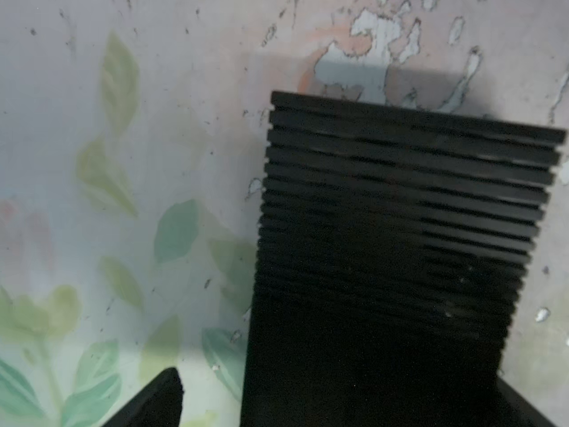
<question>To get the black ribbed switch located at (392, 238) straight ahead of the gripper, up or down in its camera view?</question>
<answer>The gripper should go up.</answer>
<question>How much lateral travel brings the tool tip in line with the black ribbed switch? Round it.</question>
<answer>Maybe 2 centimeters right.</answer>
<question>Distance of the black ribbed switch from the lens? Round it.</question>
<answer>Close to 7 centimeters.</answer>
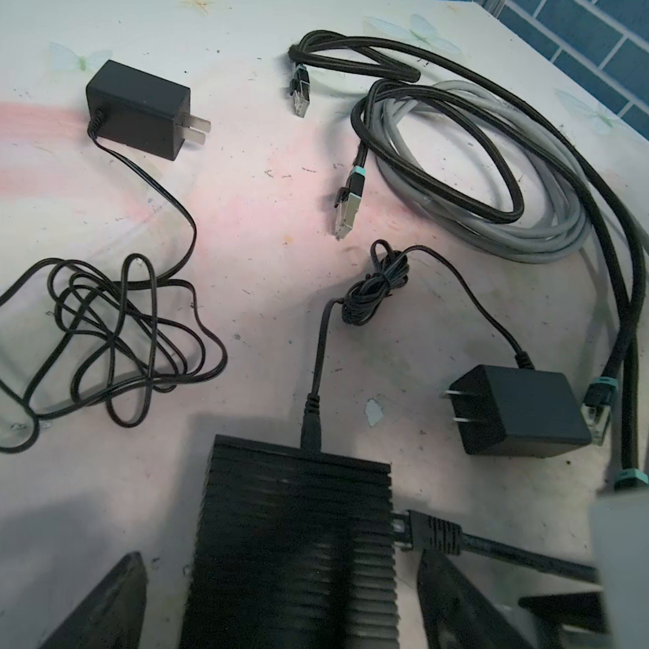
<question>How much lateral travel brings the tool tip in line with the black plug located at (429, 531)? Round it.</question>
<answer>Maybe 6 centimeters right.</answer>
<question>Distance of the black ribbed switch located at (291, 539) from the lens? Round it.</question>
<answer>Close to 11 centimeters.</answer>
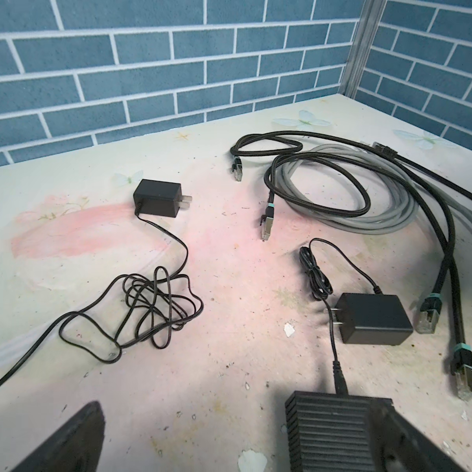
<question>How much lateral travel brings the tool tip in line with the black block power adapter located at (373, 313)? Round it.</question>
<answer>Maybe 12 centimeters right.</answer>
<question>Distance of the black block power adapter located at (373, 313) from the lens? Round it.</question>
<answer>Close to 22 centimeters.</answer>
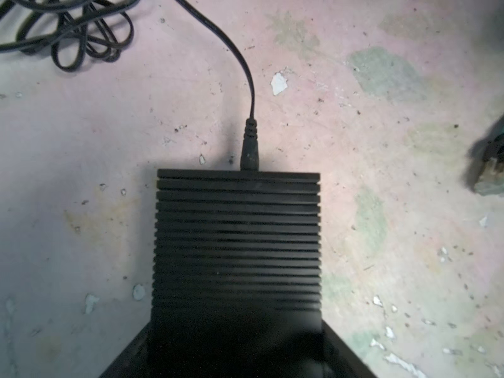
<question>Distance of the ribbed switch located at (236, 235) from the lens? Round it.</question>
<answer>Close to 8 centimeters.</answer>
